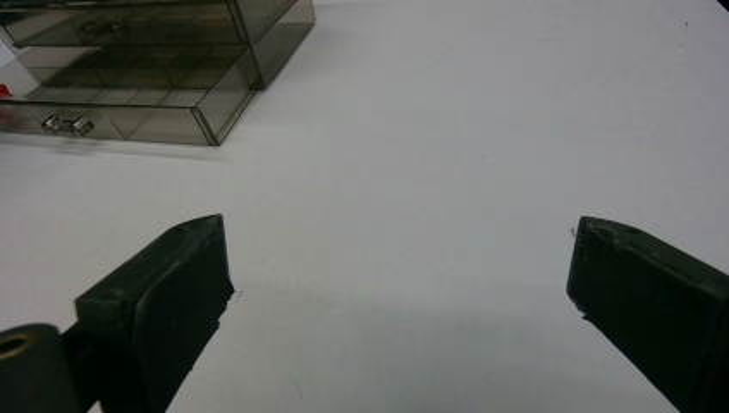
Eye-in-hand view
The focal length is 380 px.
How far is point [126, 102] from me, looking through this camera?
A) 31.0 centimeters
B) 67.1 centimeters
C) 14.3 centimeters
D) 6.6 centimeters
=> A
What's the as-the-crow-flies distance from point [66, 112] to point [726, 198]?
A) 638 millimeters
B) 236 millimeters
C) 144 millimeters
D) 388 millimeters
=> D
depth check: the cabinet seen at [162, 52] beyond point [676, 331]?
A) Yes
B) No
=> A
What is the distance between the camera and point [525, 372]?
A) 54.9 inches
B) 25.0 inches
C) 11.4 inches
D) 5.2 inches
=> D
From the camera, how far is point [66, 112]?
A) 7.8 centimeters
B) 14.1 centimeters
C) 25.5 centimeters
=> C
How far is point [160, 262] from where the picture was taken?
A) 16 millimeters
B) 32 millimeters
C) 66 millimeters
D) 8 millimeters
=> C
